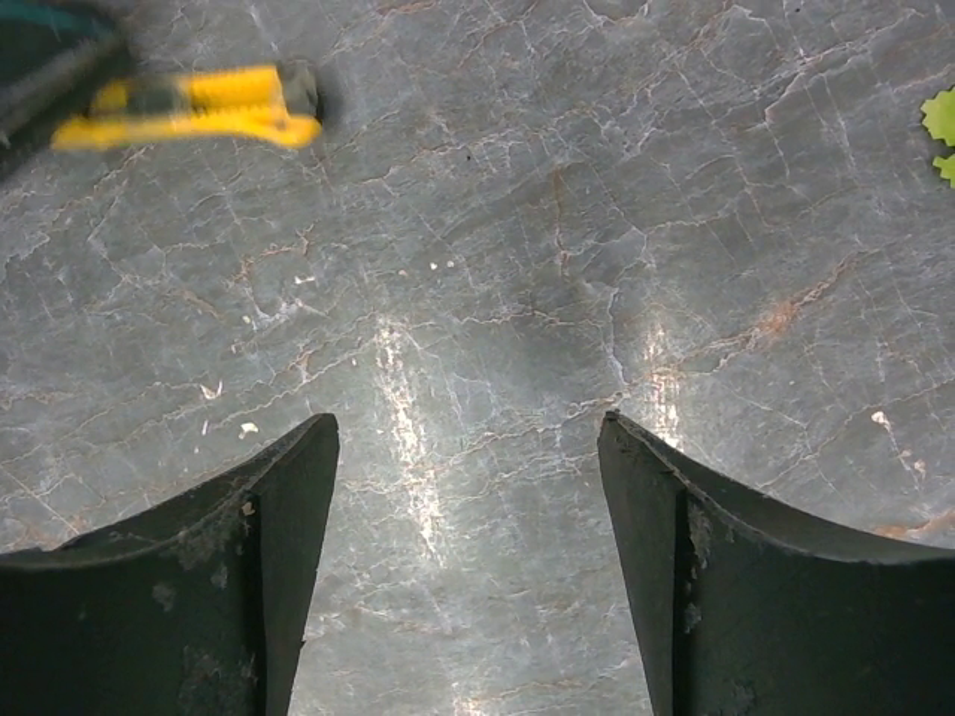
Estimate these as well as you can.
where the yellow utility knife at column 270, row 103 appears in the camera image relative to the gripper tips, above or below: Above.
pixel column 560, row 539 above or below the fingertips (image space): Below.
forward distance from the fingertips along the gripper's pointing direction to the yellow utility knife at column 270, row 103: 14.5 cm.
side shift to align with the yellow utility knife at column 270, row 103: Left 7.7 cm.
